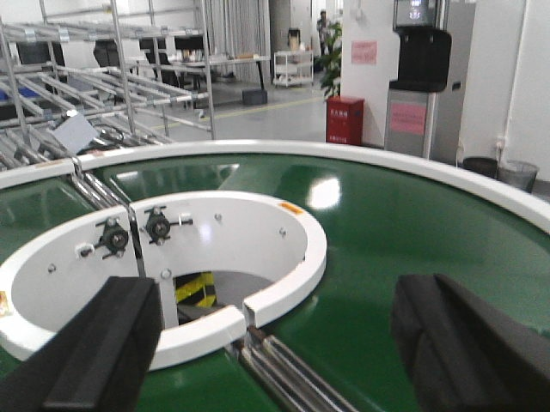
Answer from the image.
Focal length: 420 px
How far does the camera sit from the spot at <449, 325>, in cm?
10.0 cm
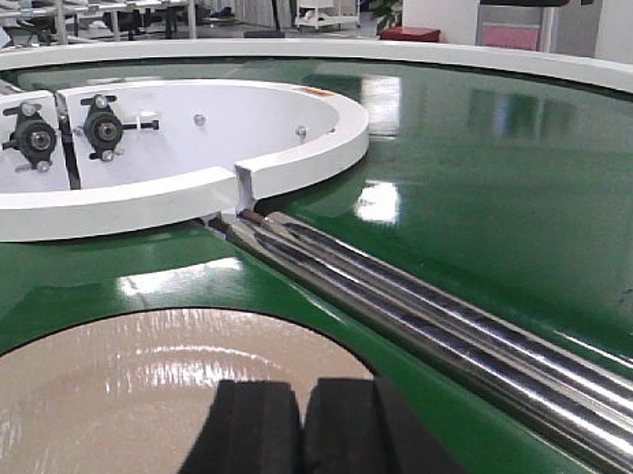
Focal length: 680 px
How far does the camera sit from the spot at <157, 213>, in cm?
60.6 cm
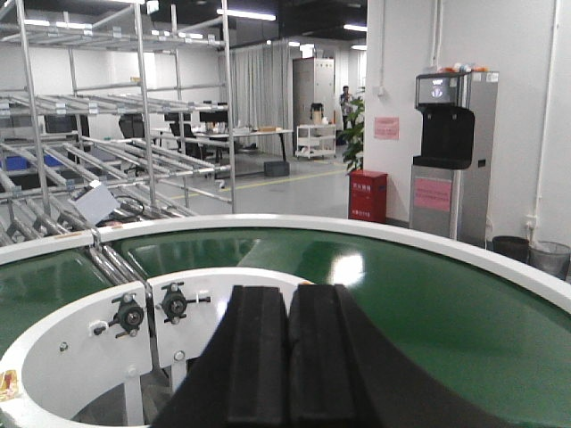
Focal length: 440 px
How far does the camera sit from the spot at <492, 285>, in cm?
110.3 cm
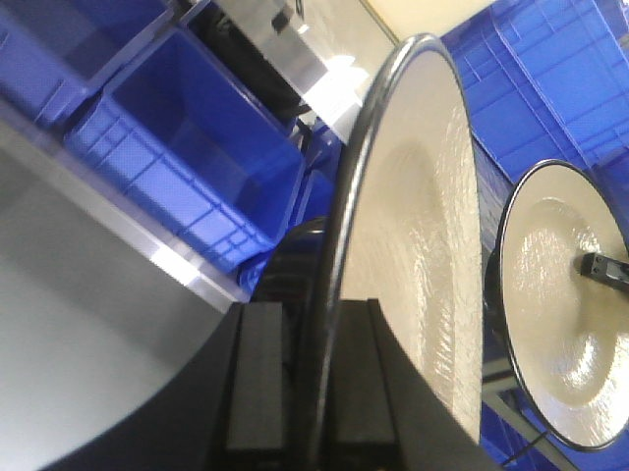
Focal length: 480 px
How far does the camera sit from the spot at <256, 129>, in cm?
111.8 cm
